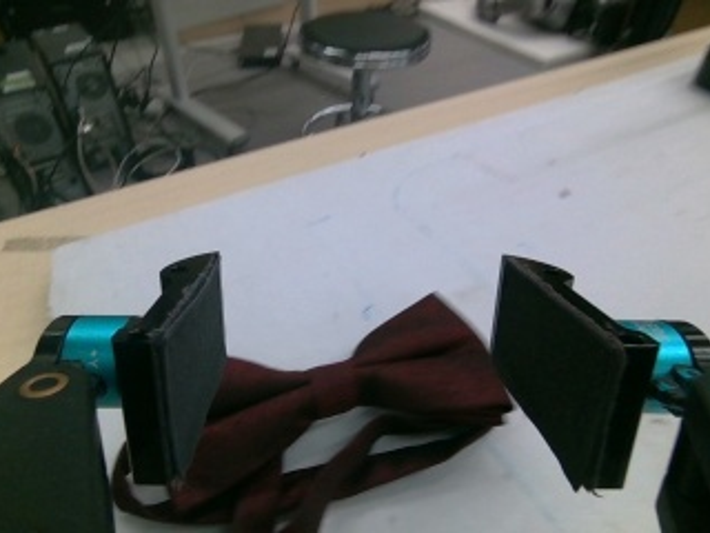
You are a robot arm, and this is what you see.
Distance of the spot at 47,165 from the lens? A rough figure will do. -> It's 114 centimetres away.
Distance of the spot at 396,509 from the lens? A rough figure will do. -> It's 16 centimetres away.
Distance of the spot at 491,407 from the lens? A rough figure will do. -> It's 16 centimetres away.
Distance of the spot at 646,394 from the lens? A rough figure will do. -> It's 7 centimetres away.
